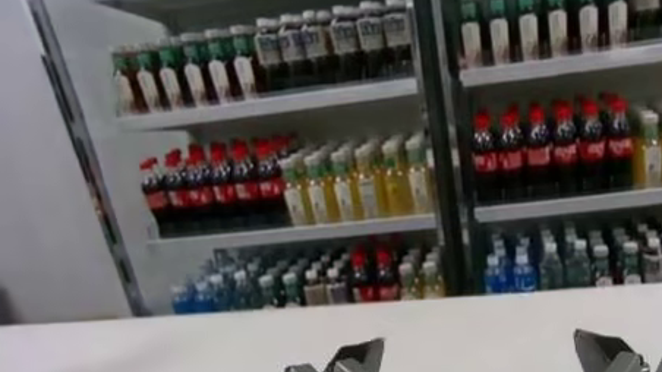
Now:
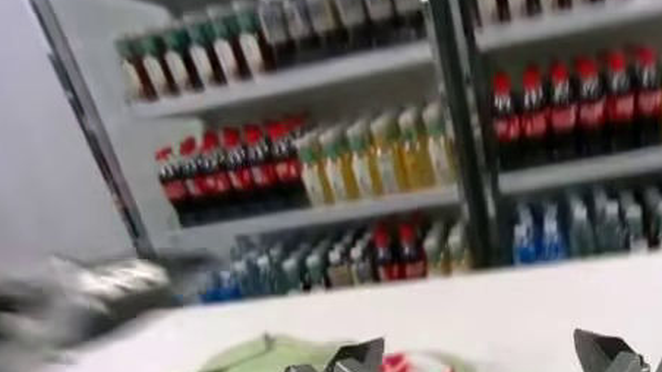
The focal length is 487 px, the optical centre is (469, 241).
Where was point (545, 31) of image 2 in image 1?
[525, 74]
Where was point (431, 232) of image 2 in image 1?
[407, 256]
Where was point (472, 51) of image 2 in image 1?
[455, 88]
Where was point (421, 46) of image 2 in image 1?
[408, 80]
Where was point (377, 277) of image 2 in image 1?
[351, 298]
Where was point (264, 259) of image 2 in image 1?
[241, 274]
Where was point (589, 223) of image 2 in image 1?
[559, 257]
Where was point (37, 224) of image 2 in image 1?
[8, 225]
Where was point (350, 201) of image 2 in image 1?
[330, 222]
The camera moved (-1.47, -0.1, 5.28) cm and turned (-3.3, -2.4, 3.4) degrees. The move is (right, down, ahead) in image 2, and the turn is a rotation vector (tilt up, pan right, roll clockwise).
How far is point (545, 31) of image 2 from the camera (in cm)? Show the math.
Match in image 1: (525, 74)
Lens distortion: small
Corrected for the turn = (525, 74) rotated by (3.3, 2.4, -3.4) degrees = (536, 37)
Shift in x = 536 - 545 = -9 px, too small to triangulate
Depth ≈ 121.0 cm
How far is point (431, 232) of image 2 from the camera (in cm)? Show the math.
Match in image 1: (407, 256)
Lens distortion: small
Corrected for the turn = (407, 256) rotated by (3.3, 2.4, -3.4) degrees = (428, 231)
Shift in x = 428 - 431 = -3 px, too small to triangulate
Depth ≈ 148.7 cm
